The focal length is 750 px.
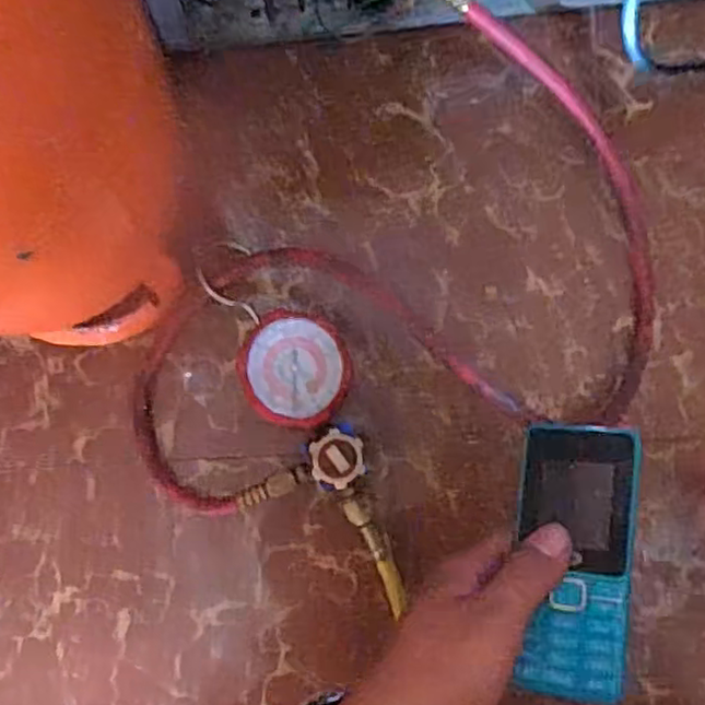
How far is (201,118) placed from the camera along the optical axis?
0.54m

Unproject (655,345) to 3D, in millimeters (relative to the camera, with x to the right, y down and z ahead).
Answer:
(208, -3, 524)

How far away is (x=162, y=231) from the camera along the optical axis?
505 mm

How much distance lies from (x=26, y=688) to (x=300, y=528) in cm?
21.8

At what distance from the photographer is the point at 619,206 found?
21.15 inches

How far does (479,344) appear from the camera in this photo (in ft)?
1.73

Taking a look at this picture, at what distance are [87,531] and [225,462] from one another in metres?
0.11

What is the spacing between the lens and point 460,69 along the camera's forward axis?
55.8cm

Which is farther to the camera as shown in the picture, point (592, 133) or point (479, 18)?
point (592, 133)

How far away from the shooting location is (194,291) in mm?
514

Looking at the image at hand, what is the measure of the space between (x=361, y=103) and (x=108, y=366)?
0.26 metres

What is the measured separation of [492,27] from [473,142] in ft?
0.29

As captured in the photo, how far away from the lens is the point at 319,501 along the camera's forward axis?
50.8 cm

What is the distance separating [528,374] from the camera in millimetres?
527

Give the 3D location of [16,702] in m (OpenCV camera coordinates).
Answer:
(-0.231, 0.241, 0.483)

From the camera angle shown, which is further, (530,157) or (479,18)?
(530,157)

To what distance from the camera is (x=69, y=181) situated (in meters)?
0.44

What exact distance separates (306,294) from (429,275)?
0.09 m

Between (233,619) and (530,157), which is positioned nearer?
(233,619)

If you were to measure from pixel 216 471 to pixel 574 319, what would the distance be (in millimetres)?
272

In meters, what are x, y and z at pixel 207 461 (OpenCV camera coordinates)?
(-0.102, 0.077, 0.512)
